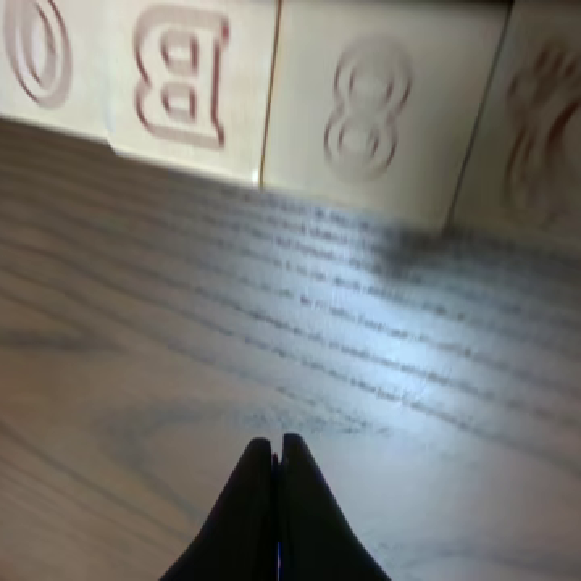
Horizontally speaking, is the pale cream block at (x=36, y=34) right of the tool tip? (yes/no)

no

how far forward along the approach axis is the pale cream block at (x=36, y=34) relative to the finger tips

2.9 centimetres in the pointing direction.

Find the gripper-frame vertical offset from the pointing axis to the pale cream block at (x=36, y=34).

Move the gripper 7.4 centimetres up.

